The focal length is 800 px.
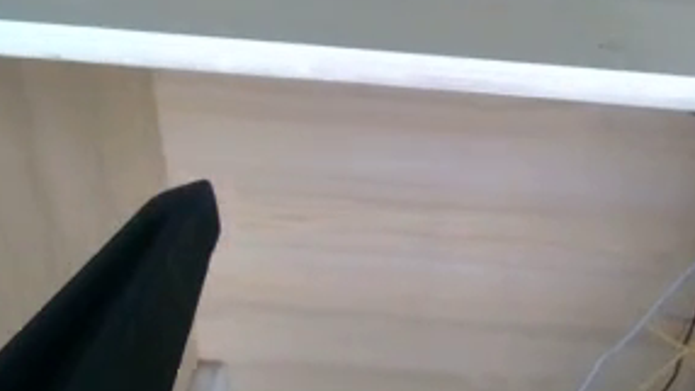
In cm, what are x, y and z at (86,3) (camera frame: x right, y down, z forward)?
(-12.5, -9.3, 41.7)

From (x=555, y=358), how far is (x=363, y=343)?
0.277 meters

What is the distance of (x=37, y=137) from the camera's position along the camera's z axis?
71.4 cm

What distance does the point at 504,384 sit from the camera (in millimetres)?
1149

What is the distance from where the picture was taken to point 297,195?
999 mm

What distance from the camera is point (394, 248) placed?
1030 mm

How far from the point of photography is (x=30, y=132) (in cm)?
70.1

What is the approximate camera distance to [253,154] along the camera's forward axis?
0.972 meters

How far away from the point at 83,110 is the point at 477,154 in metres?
0.424

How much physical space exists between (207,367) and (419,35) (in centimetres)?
89.0

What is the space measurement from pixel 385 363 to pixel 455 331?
12.3cm

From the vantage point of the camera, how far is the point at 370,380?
3.874 feet

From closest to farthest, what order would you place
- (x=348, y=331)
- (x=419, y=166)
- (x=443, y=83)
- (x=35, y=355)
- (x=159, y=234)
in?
(x=35, y=355)
(x=159, y=234)
(x=443, y=83)
(x=419, y=166)
(x=348, y=331)

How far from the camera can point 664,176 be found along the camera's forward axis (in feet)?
2.985

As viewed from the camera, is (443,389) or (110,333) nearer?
(110,333)

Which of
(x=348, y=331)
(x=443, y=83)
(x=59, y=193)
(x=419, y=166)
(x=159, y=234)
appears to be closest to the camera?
(x=159, y=234)

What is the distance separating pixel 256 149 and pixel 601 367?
573 mm

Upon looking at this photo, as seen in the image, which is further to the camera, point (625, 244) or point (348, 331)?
point (348, 331)

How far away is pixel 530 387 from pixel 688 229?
0.351m

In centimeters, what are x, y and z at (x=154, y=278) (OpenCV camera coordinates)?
(-2.5, 1.1, 11.0)

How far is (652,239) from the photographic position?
37.96 inches

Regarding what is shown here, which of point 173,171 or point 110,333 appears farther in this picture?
point 173,171

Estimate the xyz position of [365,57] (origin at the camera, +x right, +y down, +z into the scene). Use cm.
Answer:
(1.0, -6.3, 37.6)
